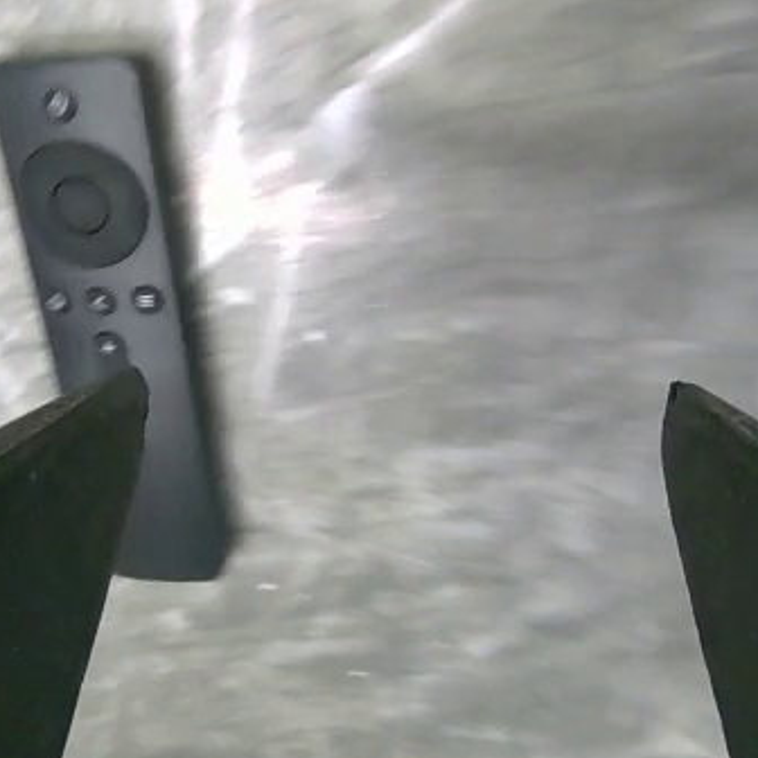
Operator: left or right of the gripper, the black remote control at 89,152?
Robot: left
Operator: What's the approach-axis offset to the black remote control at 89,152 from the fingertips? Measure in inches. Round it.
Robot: about 3 in
